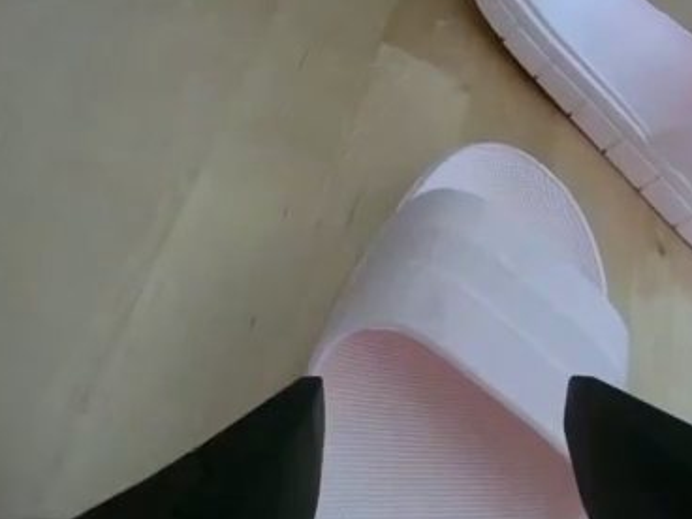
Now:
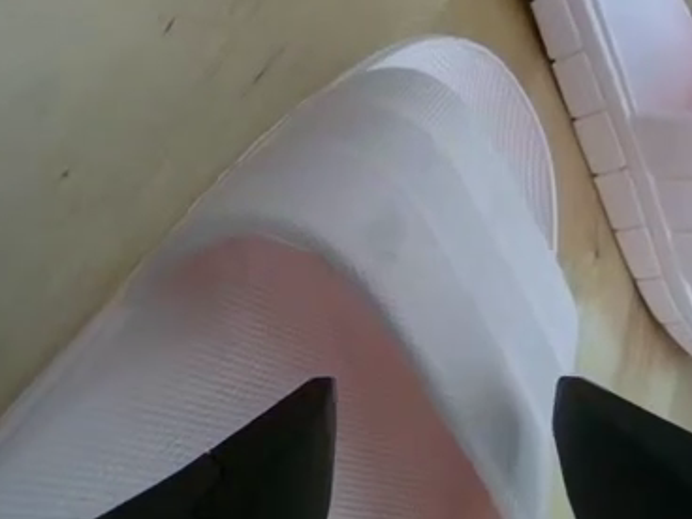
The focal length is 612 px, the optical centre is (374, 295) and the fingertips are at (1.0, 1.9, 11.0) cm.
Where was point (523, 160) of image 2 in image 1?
[548, 214]
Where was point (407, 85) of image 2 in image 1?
[437, 203]
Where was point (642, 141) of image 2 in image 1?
[663, 152]
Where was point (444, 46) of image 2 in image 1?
[467, 154]
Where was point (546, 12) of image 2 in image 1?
[549, 82]
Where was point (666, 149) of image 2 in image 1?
[685, 151]
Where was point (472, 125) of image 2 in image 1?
[493, 208]
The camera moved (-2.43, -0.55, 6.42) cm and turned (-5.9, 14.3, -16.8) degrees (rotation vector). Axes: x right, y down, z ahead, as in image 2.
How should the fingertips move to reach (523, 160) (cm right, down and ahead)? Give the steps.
In image 1: (548, 214)
Lens distortion: small
With the camera's turn undone = (548, 214) rotated by (5.9, -14.3, 16.8) degrees = (419, 185)
Disparity in x = 419 − 523 = -104 px
Pixels from centre = 419 − 374 = 45 px
Depth = (focal length × move right − pixels from centre × move ahead) / disparity = (612 × (-2.43) − 45 × 6.42) / (-104) = (-1487.16 − 288.9) / (-104) = -1776.06 / (-104) = 17.1 cm
Right of the camera = (x − centre x) × depth / focal length = (523 − 374) × 17.1 / 612 = 4.2 cm
Down from the camera = (y − centre y) × depth / focal length = (160 − 295) × 17.1 / 612 = -3.8 cm
From the fingertips = (right, down, depth) − fingertips = (4.2, -3.8, 17.1) − (1.0, 1.9, 11.0) = (3.2, -5.7, 6.1) cm
If I closed now, would that point be between the fingertips? no
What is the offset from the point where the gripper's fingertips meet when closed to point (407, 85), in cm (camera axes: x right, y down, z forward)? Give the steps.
In image 1: (437, 203)
Lens distortion: small
With the camera's turn undone = (437, 203) rotated by (5.9, -14.3, 16.8) degrees = (319, 138)
Disparity in x = 319 − 407 = -88 px
Pixels from centre = 319 − 374 = -55 px
Depth = (focal length × move right − pixels from centre × move ahead) / disparity = (612 × (-2.43) − (-55) × 6.42) / (-88) = (-1487.16 − (-353.1)) / (-88) = -1134.06 / (-88) = 12.9 cm
Right of the camera = (x − centre x) × depth / focal length = (407 − 374) × 12.9 / 612 = 0.7 cm
Down from the camera = (y − centre y) × depth / focal length = (85 − 295) × 12.9 / 612 = -4.4 cm
From the fingertips = (right, down, depth) − fingertips = (0.7, -4.4, 12.9) − (1.0, 1.9, 11.0) = (-0.3, -6.3, 1.9) cm
If I closed now, would that point be between the fingertips? no
